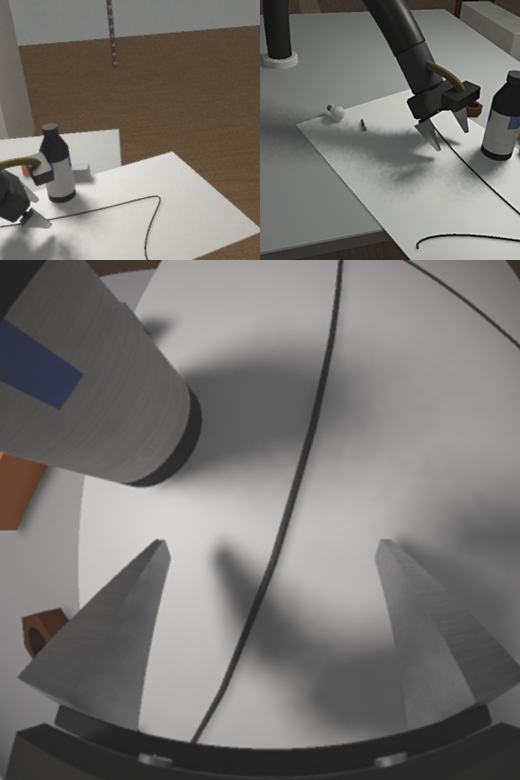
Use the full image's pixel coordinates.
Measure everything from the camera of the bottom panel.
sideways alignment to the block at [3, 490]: 17 centimeters to the left
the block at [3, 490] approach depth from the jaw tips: 3 centimeters
